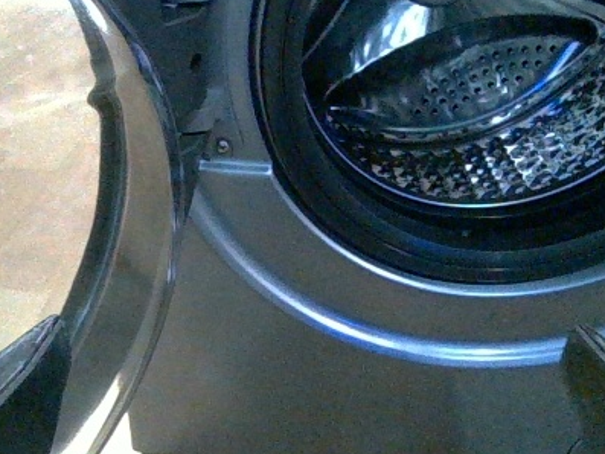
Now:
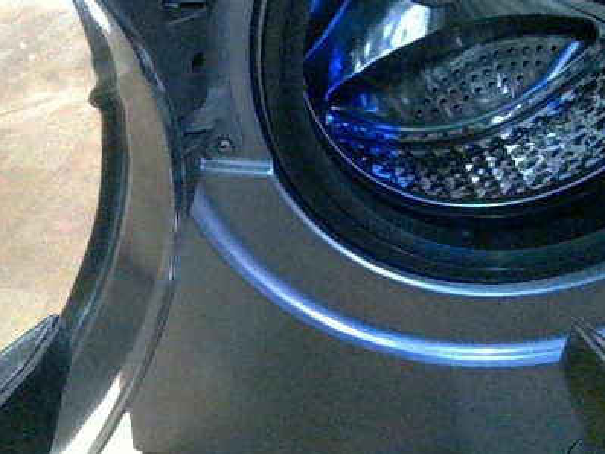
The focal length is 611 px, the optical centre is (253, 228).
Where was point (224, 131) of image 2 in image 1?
[223, 132]
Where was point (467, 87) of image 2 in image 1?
[466, 87]
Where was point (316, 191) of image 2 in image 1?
[315, 191]
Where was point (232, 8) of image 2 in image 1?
[230, 8]
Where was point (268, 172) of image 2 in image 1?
[267, 173]
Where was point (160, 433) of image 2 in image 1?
[159, 434]
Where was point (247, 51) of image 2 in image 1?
[246, 51]
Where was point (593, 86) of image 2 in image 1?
[592, 86]
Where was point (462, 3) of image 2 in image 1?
[461, 3]
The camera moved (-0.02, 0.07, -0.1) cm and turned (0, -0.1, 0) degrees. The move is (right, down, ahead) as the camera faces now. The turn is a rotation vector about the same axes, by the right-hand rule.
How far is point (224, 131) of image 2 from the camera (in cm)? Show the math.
Same point in image 1: (223, 132)
Lens distortion: small
Corrected for the turn = (223, 132) rotated by (0, 0.1, 0) degrees = (224, 132)
Parallax in y = 132 - 131 = 1 px, too small to triangulate
Estimated depth ~ 44.6 cm
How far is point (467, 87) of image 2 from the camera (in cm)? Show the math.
Same point in image 1: (466, 87)
Lens distortion: small
Corrected for the turn = (466, 87) rotated by (0, 0.1, 0) degrees = (467, 87)
Parallax in x = 467 - 467 = 0 px, too small to triangulate
Estimated depth ~ 79.5 cm
